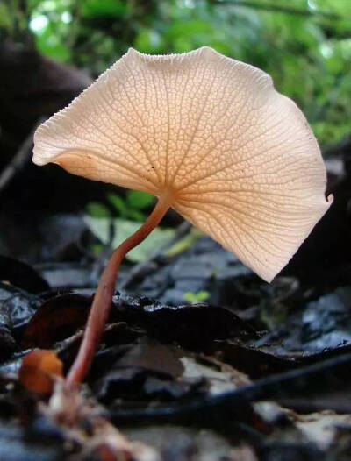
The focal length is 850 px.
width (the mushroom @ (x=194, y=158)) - 4.8 cm
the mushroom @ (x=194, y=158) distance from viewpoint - 14.1 cm
